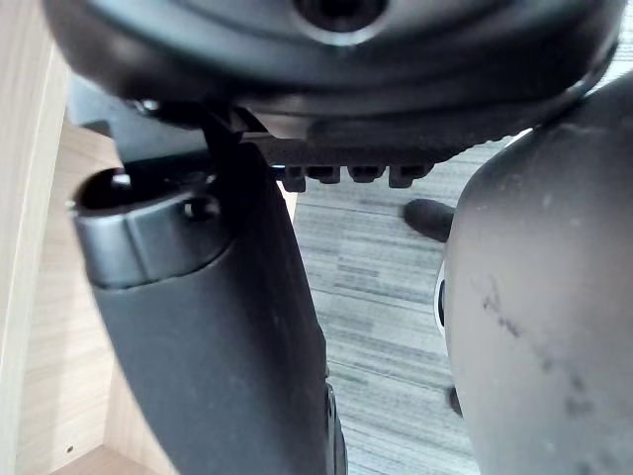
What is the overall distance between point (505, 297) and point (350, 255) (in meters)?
0.515

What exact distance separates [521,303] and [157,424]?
9.0 cm

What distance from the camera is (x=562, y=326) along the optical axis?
67 millimetres

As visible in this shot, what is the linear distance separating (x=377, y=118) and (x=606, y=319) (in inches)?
2.42

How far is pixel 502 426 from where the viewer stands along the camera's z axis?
7.5 cm

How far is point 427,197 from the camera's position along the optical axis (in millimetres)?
533

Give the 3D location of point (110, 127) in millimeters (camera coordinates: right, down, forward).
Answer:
(-37, -20, 51)

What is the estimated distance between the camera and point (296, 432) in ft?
0.229

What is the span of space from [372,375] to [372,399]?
46mm

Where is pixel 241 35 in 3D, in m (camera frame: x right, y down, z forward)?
(-0.011, -0.028, 0.040)

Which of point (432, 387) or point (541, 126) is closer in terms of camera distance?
point (541, 126)

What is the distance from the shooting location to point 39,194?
243mm

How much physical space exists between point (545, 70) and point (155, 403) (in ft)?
0.302

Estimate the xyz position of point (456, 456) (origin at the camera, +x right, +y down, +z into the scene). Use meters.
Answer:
(0.234, 0.375, 0.522)

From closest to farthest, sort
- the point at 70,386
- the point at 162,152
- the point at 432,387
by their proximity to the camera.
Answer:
the point at 162,152, the point at 70,386, the point at 432,387

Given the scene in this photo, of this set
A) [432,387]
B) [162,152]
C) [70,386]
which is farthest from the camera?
[432,387]

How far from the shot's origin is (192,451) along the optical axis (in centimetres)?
6.5

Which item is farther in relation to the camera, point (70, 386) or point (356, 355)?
point (356, 355)

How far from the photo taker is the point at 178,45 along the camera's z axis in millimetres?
40

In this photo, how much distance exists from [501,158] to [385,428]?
0.618m

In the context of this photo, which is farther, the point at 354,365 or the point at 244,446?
the point at 354,365

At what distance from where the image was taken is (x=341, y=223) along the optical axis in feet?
1.935

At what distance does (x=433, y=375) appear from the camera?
0.533 m
